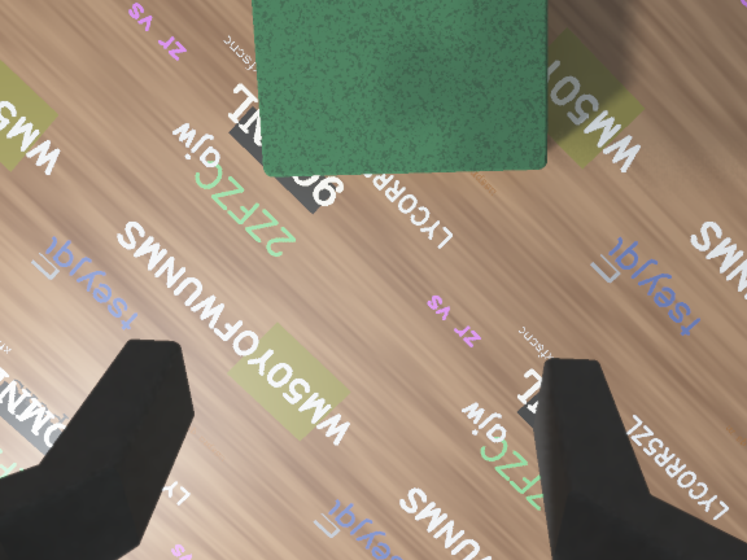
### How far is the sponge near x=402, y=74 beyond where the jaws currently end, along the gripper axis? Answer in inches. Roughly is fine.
6 in

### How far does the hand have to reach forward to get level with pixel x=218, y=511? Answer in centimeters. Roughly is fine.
11 cm

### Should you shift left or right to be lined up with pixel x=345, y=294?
left

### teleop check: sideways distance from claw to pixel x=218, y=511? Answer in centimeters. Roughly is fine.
8 cm left

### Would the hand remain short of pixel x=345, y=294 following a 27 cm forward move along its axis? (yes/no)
no

